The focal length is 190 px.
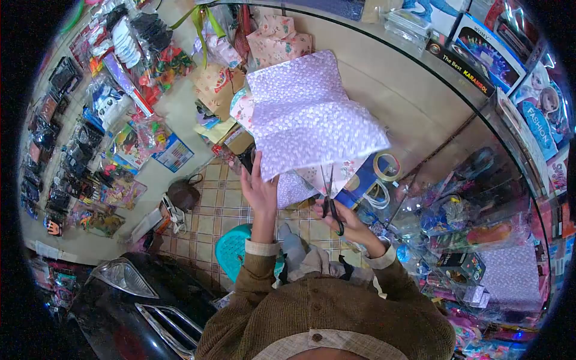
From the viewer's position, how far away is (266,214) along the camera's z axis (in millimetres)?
394

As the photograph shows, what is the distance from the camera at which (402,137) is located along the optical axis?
53.6cm

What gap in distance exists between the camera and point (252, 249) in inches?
15.17

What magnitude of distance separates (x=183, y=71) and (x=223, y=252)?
1.016 meters

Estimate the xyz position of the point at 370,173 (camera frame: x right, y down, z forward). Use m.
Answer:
(0.261, -0.019, 0.652)

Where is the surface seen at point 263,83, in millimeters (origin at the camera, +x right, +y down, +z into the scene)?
(-128, -331, 575)

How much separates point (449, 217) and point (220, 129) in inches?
47.82

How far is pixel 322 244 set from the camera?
4.481 feet

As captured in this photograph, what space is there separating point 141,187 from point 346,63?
1.620 metres

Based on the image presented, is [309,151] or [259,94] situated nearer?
[309,151]

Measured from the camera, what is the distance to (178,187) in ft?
4.619

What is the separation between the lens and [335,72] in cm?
52.9

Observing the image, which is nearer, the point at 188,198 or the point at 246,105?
the point at 246,105

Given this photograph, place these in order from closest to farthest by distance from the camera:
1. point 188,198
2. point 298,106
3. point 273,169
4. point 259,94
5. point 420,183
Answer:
1. point 273,169
2. point 298,106
3. point 420,183
4. point 259,94
5. point 188,198

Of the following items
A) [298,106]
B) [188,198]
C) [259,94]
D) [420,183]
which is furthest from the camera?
[188,198]

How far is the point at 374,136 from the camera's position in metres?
0.408

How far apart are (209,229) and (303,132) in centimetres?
137.5

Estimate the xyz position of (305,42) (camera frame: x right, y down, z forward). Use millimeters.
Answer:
(17, -417, 455)

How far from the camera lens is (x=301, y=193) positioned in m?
1.168

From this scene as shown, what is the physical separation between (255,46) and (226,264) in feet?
3.315

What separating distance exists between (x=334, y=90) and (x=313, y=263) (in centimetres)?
54.8

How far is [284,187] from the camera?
114.6cm

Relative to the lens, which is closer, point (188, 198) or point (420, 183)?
point (420, 183)
